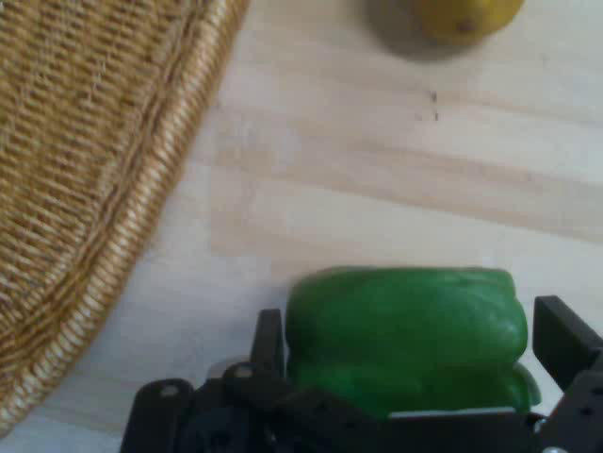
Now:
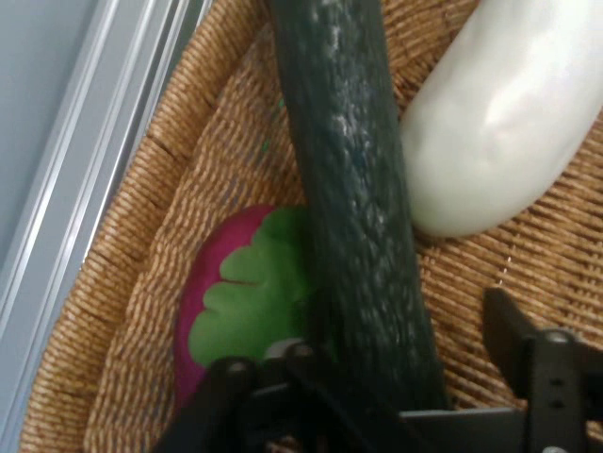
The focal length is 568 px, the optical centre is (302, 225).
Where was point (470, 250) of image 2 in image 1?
out of view
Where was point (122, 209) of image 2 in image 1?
out of view
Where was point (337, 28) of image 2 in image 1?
out of view
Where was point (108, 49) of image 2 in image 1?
out of view
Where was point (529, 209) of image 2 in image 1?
out of view
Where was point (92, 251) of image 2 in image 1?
out of view
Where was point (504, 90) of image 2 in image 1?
out of view
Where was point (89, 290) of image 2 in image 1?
out of view
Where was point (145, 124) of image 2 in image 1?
out of view
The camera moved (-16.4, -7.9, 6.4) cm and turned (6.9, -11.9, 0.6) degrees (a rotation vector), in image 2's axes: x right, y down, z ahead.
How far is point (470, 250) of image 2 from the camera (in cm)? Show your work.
Same point in image 1: out of view, so can't triangulate
Depth by eye ≈ 23.8 cm
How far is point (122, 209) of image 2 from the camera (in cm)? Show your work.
Same point in image 1: out of view, so can't triangulate
Depth by eye ≈ 20.7 cm
